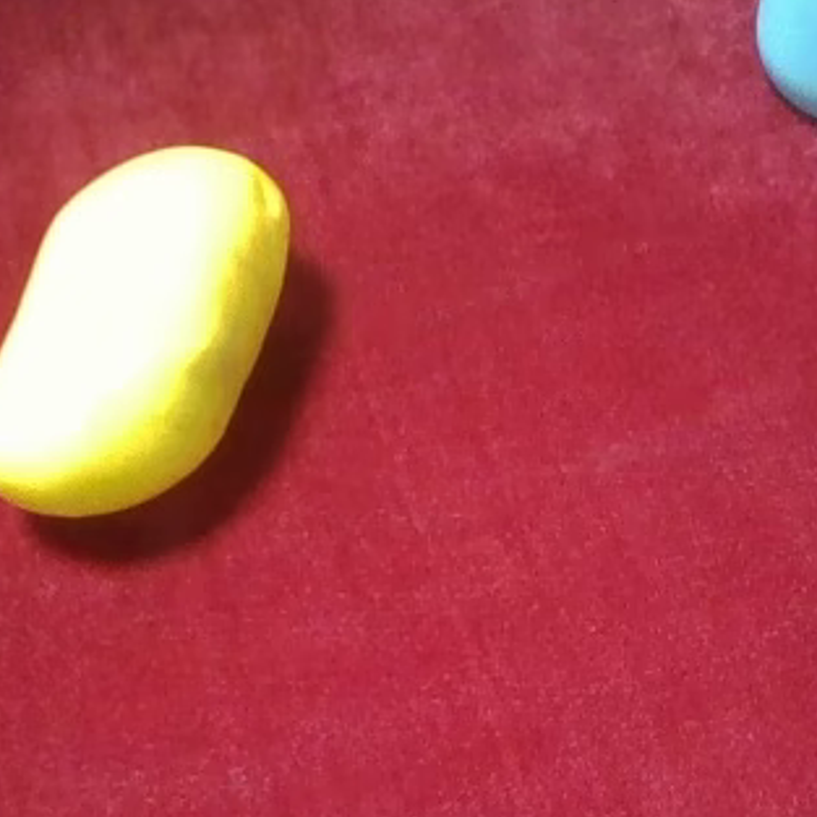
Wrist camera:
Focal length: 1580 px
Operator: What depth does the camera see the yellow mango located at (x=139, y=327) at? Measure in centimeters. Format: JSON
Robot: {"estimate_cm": 40.5}
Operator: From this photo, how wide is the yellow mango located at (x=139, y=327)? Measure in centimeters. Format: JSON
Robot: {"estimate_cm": 6.2}
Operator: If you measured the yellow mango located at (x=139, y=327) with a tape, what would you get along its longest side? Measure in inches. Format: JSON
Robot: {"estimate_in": 4.3}
